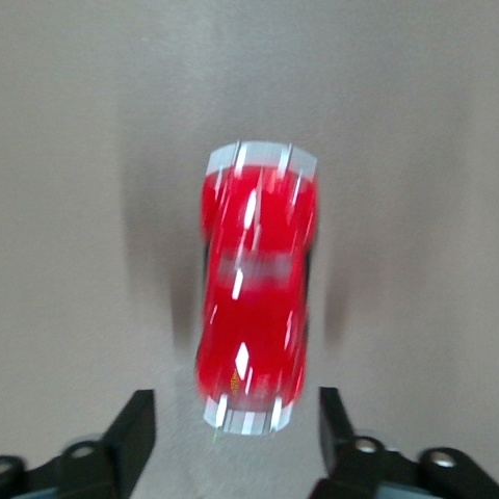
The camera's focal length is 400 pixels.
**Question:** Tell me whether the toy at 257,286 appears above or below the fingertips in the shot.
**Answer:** above

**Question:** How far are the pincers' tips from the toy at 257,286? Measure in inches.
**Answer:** 2.4

